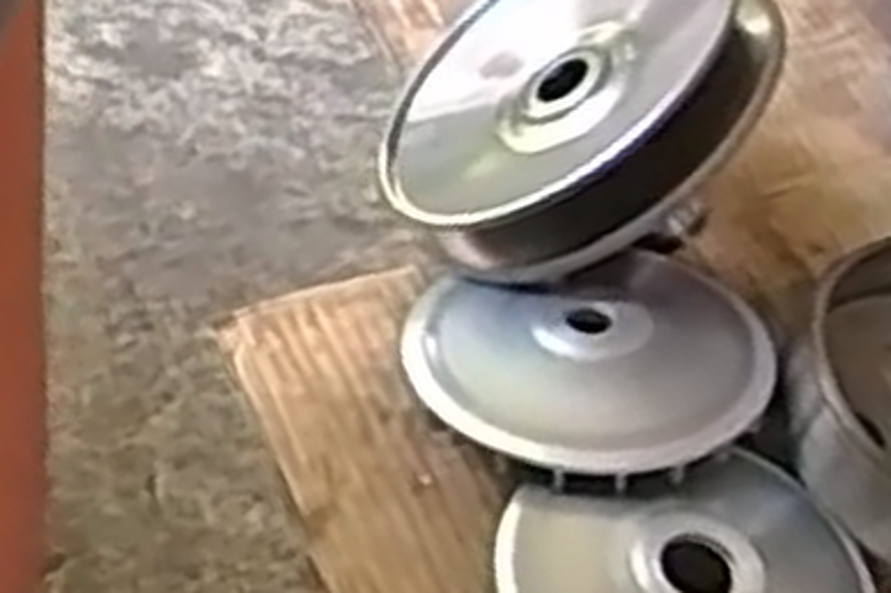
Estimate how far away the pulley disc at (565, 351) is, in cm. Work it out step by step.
Opposite edges: (414, 392), (776, 346)
Real span ≈ 11.5 cm
Span in the image = √((776 − 414)² + (392 − 346)²) = 365 px
Focal length ≈ 1770 px
Depth = focal length × real span / span in the image = 1770 × 11.5 / 365 = 55.8 cm
